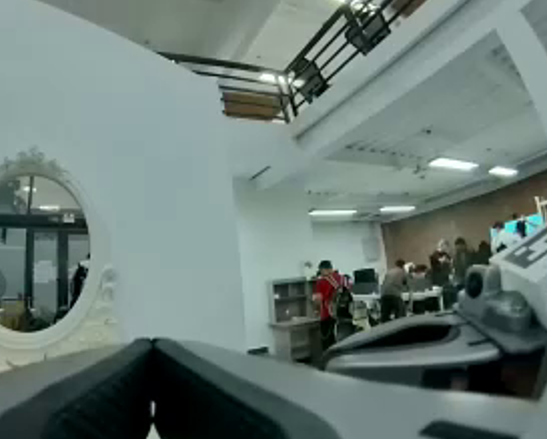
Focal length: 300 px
* **camera depth of the spot at 269,11:** 13 feet
* **the spot at 265,139 z distance from camera:** 12 feet
* **depth reading for the spot at 289,23:** 16 feet
* **additional distance the spot at 165,27 beyond the spot at 421,115:** 5 feet
